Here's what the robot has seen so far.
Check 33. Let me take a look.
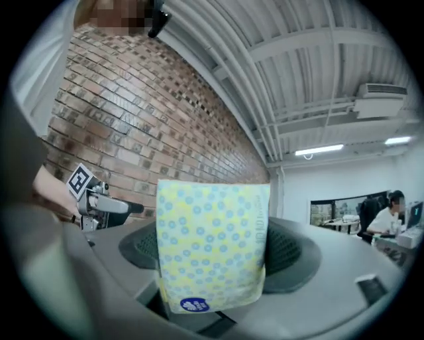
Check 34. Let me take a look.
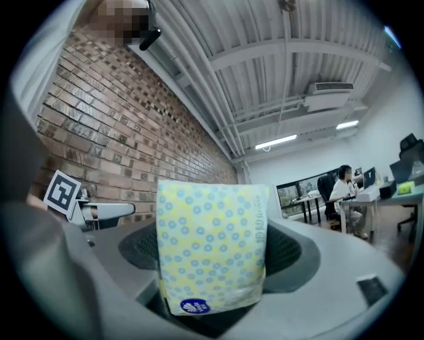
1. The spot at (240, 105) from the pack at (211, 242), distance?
That's roughly 7.8 feet.
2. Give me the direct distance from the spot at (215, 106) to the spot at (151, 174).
I get 4.5 feet.
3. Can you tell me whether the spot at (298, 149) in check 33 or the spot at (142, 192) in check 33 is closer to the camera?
The spot at (142, 192) in check 33, it seems.
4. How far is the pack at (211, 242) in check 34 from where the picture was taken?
The pack at (211, 242) in check 34 sits about 0.2 feet away.
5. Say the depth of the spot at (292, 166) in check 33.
Roughly 8.5 feet.
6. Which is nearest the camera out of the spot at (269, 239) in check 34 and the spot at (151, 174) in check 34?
The spot at (269, 239) in check 34, by the look of it.
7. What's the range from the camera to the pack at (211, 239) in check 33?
Maybe 0.2 feet.
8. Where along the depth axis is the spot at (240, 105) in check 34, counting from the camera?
Around 6.2 feet.
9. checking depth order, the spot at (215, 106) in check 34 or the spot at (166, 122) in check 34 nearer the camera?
I'd say the spot at (166, 122) in check 34.
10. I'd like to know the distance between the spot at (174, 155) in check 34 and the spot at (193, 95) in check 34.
Roughly 4.7 feet.
